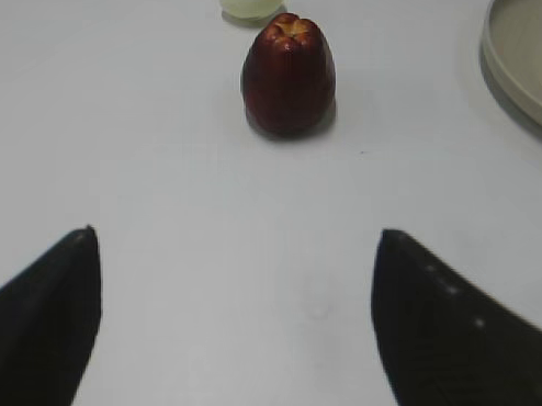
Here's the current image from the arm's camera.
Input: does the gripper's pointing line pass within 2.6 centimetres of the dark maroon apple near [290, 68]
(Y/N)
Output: N
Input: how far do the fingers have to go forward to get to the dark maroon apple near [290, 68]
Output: 10.3 inches ahead.
